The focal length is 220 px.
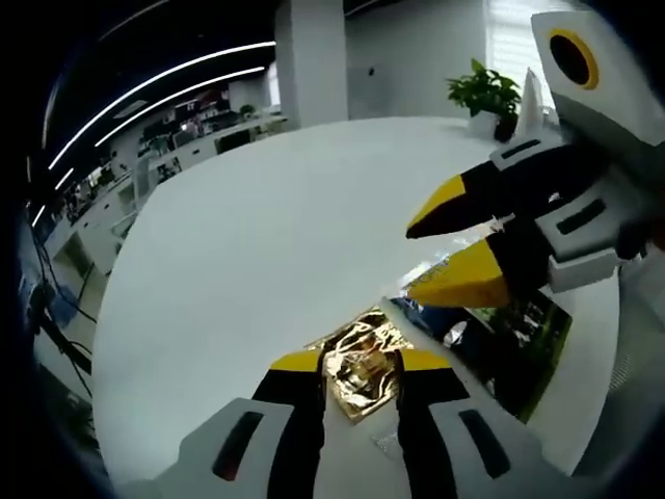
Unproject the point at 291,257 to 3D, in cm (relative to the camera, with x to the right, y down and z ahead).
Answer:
(-6.4, 0.1, 21.9)

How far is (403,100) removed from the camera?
89.99 inches

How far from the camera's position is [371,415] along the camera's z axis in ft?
0.356

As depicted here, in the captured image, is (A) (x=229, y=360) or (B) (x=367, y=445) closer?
(B) (x=367, y=445)

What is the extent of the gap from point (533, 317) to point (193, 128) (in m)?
4.676

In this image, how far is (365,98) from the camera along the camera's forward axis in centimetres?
265.1

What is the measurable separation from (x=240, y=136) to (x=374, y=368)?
131.61 inches

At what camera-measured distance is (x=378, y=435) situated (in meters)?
0.098

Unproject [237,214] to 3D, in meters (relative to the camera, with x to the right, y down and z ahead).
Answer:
(-0.180, -0.064, 0.300)

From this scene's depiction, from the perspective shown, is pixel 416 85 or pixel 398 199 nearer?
pixel 398 199

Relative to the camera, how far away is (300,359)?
0.091m

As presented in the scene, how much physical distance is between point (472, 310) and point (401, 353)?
0.306 ft

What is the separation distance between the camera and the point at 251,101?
3890 millimetres

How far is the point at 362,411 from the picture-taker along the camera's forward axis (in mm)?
111

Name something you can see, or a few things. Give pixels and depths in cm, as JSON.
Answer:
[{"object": "white table", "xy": [249, 239], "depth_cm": 24.8}, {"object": "crumpled gold foil packet", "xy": [360, 372], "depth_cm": 13.1}, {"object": "potted plant", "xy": [484, 94], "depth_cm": 57.6}]

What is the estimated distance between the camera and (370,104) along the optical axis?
267.3cm

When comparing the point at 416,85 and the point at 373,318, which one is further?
the point at 416,85

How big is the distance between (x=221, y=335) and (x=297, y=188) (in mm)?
264
